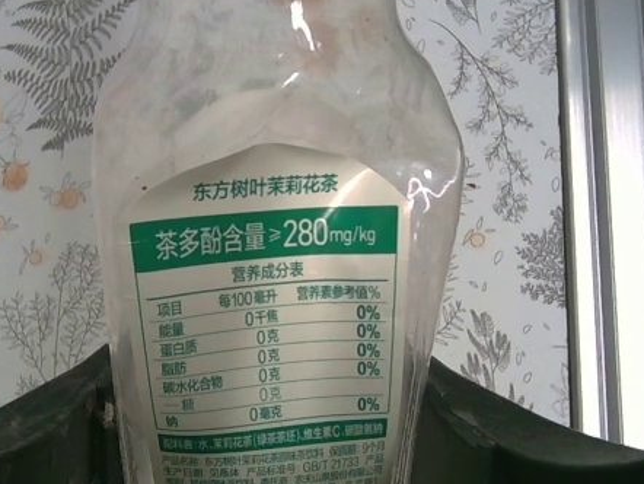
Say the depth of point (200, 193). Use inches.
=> About 3.1 in from the camera.
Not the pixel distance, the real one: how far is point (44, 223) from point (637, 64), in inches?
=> It comes to 14.1 in.
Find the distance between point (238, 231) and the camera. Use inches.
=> About 3.2 in from the camera.
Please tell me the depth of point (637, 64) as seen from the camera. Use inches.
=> 13.2 in.
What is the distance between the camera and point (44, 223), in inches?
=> Somewhere near 13.6 in.
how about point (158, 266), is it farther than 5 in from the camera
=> No.
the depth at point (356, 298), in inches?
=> 3.5 in from the camera.
